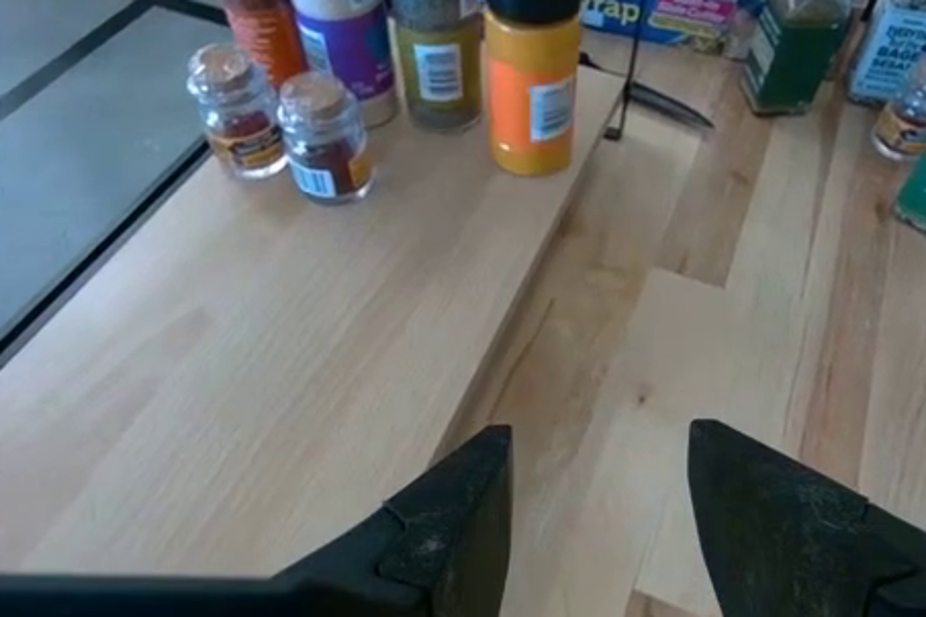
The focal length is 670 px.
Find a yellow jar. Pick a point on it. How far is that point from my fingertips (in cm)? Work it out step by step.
Where the fingertips would meet: at (594, 453), depth ≈ 11.0 cm
Yellow jar: at (532, 33), depth ≈ 30.0 cm
Forward = object depth − fingertip depth = 30.0 − 11.0 = 19.0 cm
Right of the fingertips ≈ -1.0 cm
Down from the fingertips ≈ -15.7 cm
Distance = √(forward² + right² + down²) = √(19.0² + (-1.0)² + (-15.7)²) = 24.7 cm
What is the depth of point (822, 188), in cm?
43.4
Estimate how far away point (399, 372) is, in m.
0.296
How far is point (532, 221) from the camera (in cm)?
34.9
